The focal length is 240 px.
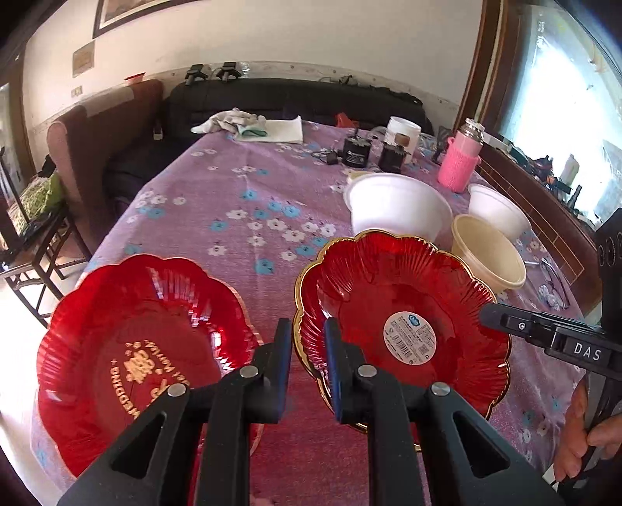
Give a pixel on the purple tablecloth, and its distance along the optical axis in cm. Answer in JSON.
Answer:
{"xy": [241, 202], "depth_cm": 33.3}

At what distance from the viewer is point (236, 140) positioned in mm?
518

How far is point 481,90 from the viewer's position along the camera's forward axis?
1.054m

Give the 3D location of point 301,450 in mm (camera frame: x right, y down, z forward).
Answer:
(-6, 137, 134)

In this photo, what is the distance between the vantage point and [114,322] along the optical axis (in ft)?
0.536

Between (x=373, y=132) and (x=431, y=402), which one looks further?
(x=373, y=132)

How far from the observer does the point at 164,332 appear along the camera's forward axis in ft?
0.585

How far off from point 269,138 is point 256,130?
4.6 centimetres

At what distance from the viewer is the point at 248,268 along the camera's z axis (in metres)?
0.252

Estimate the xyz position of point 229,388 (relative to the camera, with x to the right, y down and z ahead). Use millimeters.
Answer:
(-26, 41, 67)

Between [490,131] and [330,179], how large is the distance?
155.9 cm

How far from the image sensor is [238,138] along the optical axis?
0.522 metres

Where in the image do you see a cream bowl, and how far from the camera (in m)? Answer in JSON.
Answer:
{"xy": [486, 253], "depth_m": 0.326}

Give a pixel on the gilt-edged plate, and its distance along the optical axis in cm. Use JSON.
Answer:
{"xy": [404, 308], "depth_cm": 16.9}

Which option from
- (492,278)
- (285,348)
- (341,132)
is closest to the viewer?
(285,348)

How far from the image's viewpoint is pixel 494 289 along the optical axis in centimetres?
24.9

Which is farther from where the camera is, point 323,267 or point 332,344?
point 323,267

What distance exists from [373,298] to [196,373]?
0.497ft

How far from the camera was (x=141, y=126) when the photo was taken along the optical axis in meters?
1.082

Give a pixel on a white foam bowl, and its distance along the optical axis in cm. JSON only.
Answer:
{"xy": [397, 210], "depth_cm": 22.1}

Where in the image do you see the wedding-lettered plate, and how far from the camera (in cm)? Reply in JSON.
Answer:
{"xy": [136, 350], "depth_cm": 16.0}

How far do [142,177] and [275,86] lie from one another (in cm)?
96.4
